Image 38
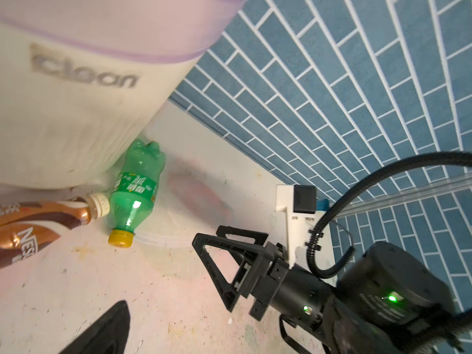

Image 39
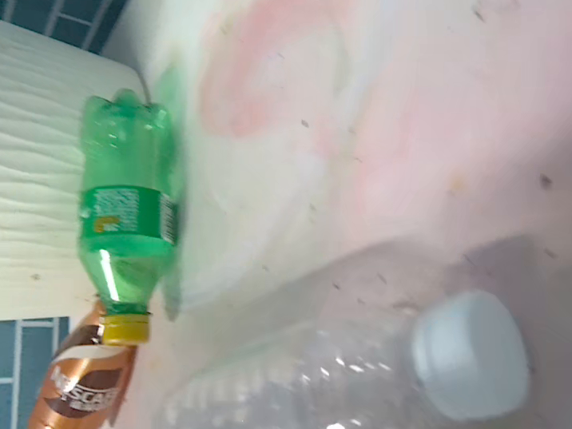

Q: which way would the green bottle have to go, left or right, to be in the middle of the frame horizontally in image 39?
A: right
